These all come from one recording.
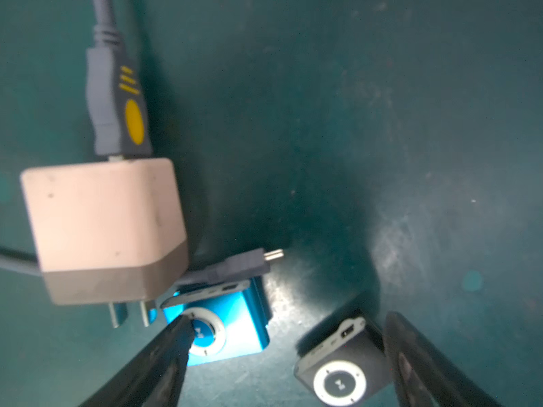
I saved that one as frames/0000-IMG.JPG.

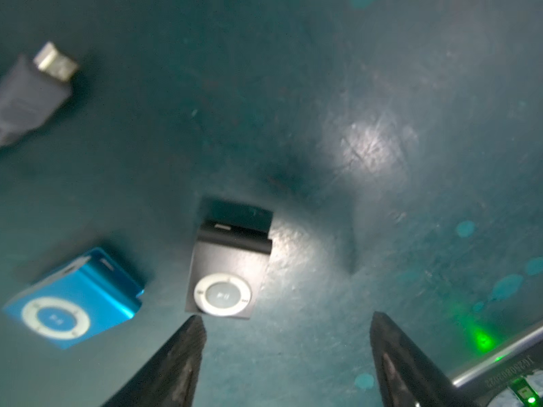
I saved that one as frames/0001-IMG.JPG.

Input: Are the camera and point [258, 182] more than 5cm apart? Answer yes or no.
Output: yes
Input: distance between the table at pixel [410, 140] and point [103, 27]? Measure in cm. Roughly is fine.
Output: distance from the table at pixel [410, 140] to point [103, 27] is roughly 10cm
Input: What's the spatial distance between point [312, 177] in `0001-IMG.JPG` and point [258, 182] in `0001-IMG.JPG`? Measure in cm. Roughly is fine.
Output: The direct distance between point [312, 177] in `0001-IMG.JPG` and point [258, 182] in `0001-IMG.JPG` works out to 2cm.
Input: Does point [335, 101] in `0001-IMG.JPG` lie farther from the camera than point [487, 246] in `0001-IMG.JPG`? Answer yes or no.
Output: no
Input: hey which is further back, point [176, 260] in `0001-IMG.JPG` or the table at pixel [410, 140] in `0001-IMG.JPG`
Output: Comparing the table at pixel [410, 140] in `0001-IMG.JPG` and point [176, 260] in `0001-IMG.JPG`, the more distant object is point [176, 260] in `0001-IMG.JPG`.
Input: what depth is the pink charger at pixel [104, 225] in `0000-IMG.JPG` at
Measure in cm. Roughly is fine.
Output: The distance between the camera and the pink charger at pixel [104, 225] in `0000-IMG.JPG` comes out to 8cm.
